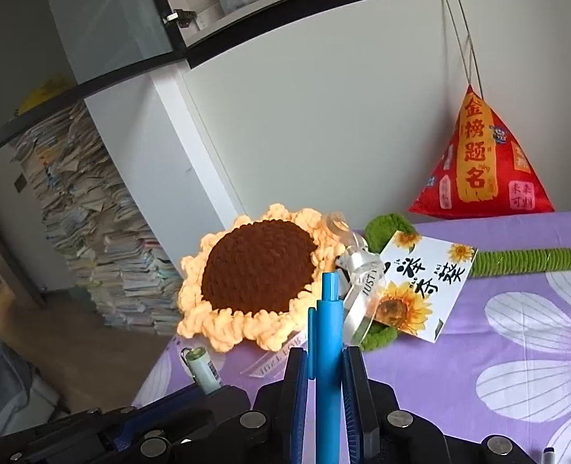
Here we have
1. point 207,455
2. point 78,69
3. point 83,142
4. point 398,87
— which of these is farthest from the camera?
point 83,142

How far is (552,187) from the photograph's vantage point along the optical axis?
1.476ft

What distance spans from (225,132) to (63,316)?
86.29 inches

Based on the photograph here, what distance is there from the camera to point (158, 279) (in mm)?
1079

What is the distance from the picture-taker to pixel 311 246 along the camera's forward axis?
341 millimetres

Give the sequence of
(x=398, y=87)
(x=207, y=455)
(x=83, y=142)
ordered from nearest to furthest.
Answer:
(x=207, y=455), (x=398, y=87), (x=83, y=142)

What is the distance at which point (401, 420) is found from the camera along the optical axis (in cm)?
6.9

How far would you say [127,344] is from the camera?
1.36 metres

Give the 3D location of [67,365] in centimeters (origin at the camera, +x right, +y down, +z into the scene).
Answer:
(-125.0, 68.5, 142.3)

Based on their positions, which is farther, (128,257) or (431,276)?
(128,257)

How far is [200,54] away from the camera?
1.894ft

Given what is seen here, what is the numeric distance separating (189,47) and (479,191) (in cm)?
59.3

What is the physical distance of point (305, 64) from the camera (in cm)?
51.0

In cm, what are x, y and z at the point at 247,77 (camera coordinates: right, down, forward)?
(-7.7, -28.7, 55.9)

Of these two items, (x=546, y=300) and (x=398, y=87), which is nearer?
(x=546, y=300)

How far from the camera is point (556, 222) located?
28.1cm

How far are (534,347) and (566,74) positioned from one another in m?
0.47

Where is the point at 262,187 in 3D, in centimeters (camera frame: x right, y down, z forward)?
(-4.9, -9.3, 68.9)

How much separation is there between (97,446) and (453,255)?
301 millimetres

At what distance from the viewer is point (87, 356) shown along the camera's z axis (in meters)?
1.42

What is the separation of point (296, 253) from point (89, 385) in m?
1.45

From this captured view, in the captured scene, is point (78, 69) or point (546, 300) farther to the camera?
point (78, 69)

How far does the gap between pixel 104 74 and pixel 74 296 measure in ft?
6.24
